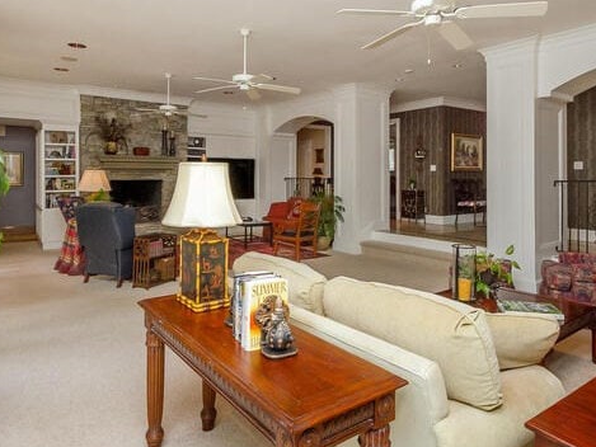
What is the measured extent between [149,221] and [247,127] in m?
2.98

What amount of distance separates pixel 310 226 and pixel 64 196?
4336 millimetres

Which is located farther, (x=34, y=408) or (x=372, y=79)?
(x=372, y=79)

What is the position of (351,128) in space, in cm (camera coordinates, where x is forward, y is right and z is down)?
(745, 92, -162)

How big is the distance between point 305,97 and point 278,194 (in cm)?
252

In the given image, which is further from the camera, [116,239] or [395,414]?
[116,239]

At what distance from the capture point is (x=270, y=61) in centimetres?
591

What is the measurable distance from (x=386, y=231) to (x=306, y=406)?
263 inches

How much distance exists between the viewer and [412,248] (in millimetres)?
6723

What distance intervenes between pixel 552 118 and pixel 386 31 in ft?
7.69

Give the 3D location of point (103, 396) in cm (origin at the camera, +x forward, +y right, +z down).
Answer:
(265, -114, 102)

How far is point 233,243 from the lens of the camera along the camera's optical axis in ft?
26.6

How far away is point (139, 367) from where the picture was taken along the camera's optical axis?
3.04 metres

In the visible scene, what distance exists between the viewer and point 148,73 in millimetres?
6693

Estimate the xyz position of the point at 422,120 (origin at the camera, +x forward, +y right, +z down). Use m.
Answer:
(9.16, 2.65, -2.20)

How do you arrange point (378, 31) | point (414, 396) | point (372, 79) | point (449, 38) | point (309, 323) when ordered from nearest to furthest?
point (414, 396) → point (309, 323) → point (449, 38) → point (378, 31) → point (372, 79)

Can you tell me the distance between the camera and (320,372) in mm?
1283

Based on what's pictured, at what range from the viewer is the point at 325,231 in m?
7.82

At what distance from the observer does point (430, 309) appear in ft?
4.78

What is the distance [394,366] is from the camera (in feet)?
4.42

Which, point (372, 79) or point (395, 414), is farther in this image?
point (372, 79)

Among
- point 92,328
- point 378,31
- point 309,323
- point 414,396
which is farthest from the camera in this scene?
point 378,31

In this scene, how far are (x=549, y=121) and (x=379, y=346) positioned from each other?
4.90 metres
